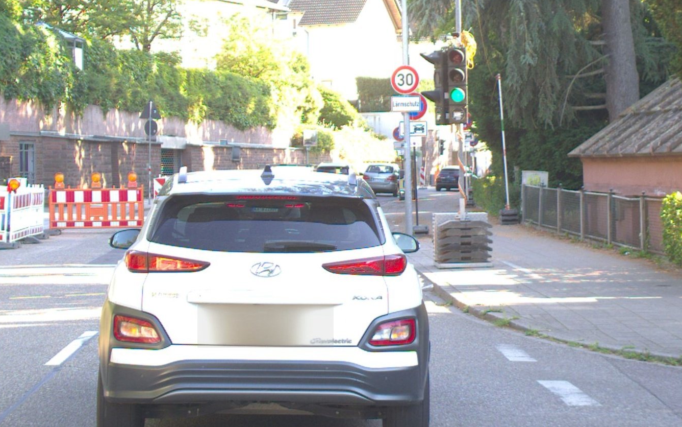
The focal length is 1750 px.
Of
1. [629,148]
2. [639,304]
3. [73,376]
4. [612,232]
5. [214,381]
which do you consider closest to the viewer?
[214,381]

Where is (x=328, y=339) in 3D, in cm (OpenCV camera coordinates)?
(-6, 61, 859)

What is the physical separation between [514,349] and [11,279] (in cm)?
1076

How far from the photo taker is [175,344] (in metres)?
8.72

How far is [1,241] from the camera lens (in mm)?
34621

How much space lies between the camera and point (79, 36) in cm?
6191

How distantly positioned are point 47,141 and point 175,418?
49568 mm

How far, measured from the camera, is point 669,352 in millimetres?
15564

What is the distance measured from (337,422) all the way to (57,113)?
164 feet

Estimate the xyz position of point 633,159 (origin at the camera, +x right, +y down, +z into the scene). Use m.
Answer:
(5.74, -1.05, 34.31)

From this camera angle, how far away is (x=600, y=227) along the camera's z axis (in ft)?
105

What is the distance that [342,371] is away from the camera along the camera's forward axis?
28.5 feet

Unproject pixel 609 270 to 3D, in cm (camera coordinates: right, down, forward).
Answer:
(364, 78, 2374)

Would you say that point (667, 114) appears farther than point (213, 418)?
Yes

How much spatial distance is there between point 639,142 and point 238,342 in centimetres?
2569

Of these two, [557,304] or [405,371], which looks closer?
[405,371]

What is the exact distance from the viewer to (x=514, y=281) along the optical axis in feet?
74.5

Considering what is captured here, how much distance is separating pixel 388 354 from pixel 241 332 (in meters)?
0.75

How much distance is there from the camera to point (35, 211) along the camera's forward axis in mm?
34836

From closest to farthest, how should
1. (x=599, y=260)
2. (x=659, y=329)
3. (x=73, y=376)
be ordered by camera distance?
(x=73, y=376)
(x=659, y=329)
(x=599, y=260)

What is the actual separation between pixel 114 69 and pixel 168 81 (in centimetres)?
892

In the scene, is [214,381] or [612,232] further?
[612,232]

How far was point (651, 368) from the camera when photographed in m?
14.7
